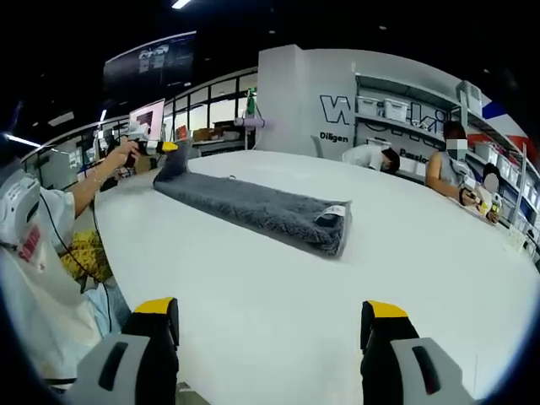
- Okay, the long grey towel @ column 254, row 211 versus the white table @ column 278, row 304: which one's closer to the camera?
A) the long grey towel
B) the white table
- B
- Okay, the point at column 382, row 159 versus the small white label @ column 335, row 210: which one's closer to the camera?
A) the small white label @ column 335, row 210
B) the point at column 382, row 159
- A
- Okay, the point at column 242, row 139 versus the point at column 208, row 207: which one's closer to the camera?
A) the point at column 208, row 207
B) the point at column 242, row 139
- A
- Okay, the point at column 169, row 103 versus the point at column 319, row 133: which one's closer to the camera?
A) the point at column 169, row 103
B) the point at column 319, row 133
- B
